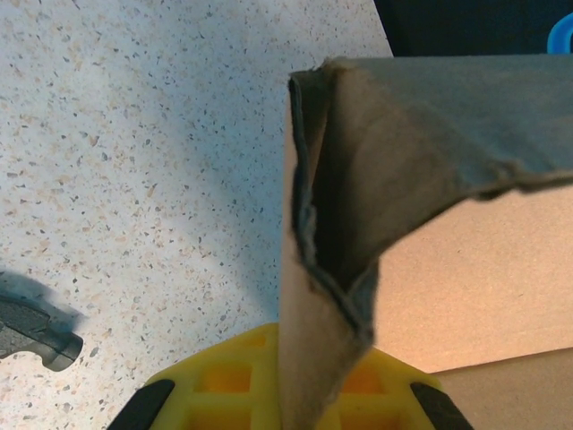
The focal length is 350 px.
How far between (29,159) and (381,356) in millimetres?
176

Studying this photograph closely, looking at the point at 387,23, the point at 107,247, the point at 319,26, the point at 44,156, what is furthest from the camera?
the point at 387,23

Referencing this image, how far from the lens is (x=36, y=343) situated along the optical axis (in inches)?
6.11

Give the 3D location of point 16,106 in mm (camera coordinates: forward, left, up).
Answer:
(157, 123, 49)

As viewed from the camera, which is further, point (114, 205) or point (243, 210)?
point (243, 210)

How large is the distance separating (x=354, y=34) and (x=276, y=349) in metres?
0.35

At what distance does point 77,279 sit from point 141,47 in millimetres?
132

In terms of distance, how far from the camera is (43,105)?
0.540ft

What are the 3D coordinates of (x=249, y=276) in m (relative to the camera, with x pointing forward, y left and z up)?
(0.265, 0.028, -0.047)

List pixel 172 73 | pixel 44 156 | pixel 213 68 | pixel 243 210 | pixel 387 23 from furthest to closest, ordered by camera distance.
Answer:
1. pixel 387 23
2. pixel 243 210
3. pixel 213 68
4. pixel 172 73
5. pixel 44 156

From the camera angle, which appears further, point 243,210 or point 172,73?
point 243,210

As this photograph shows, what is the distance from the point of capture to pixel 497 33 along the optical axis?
1.170ft

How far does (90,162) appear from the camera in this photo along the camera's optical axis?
181mm

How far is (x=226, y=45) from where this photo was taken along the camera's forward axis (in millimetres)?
238

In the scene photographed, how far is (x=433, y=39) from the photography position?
1.281 ft

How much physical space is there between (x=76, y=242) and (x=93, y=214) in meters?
0.02

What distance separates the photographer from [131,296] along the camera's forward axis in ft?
0.66

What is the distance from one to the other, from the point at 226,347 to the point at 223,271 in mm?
175

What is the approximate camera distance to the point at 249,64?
25.2 centimetres

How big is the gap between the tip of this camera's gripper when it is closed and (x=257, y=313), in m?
0.19

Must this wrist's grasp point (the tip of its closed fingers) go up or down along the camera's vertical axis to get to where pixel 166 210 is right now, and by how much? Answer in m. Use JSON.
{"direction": "up", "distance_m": 0.036}

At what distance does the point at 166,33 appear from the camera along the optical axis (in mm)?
206

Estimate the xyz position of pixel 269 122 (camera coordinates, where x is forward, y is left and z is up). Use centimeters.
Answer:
(27.1, 1.3, 7.2)

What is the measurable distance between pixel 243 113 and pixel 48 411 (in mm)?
209

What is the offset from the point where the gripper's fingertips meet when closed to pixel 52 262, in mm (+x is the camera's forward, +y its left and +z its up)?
(78, 117, 10)

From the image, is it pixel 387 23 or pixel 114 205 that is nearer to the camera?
pixel 114 205

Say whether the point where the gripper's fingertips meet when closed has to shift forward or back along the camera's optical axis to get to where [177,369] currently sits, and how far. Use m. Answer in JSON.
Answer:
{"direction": "back", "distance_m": 0.026}
